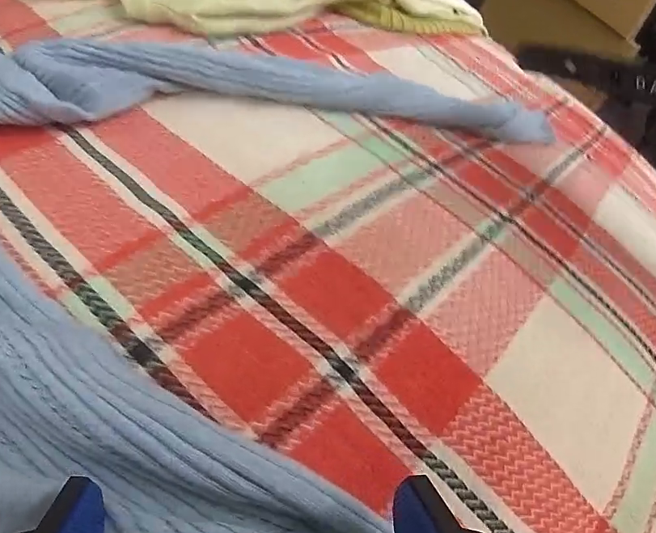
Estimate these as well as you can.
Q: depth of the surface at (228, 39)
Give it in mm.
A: Approx. 310 mm
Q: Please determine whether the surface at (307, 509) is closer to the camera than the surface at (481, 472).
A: Yes
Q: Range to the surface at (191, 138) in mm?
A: Approx. 235 mm
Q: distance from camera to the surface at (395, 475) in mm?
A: Approx. 151 mm
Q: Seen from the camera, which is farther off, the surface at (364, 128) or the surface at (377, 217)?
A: The surface at (364, 128)
